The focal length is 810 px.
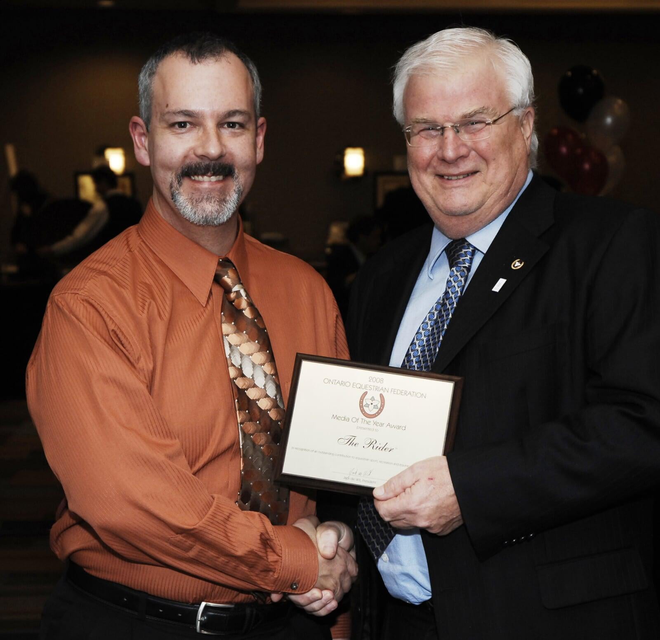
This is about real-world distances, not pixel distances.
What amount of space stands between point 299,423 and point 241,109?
73 centimetres

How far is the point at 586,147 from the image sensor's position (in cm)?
628

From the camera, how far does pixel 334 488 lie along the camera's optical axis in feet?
5.43

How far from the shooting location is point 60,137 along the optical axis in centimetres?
967

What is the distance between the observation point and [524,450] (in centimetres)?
157

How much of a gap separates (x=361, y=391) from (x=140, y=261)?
0.58 metres

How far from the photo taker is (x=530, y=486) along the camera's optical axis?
155 centimetres

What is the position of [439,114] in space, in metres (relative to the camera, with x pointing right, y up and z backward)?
(0.25, 0.47, -1.84)

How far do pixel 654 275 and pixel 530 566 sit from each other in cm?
63

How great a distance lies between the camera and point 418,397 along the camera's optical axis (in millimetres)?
1598

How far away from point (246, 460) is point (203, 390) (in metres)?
0.17

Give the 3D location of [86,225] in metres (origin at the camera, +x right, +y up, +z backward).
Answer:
(-2.41, 0.94, -7.96)

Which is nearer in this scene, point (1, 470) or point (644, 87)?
point (1, 470)

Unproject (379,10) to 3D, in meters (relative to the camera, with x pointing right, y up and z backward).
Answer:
(0.57, 3.55, -9.23)

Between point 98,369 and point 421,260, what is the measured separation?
914mm

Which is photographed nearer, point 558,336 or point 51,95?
point 558,336

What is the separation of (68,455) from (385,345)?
2.56 feet

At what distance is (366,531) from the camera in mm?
1873

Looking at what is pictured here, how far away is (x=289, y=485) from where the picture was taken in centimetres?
183

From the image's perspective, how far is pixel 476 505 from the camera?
157 centimetres

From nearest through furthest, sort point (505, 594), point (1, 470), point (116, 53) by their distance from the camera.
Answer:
point (505, 594) → point (1, 470) → point (116, 53)

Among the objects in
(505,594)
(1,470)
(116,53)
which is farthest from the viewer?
(116,53)
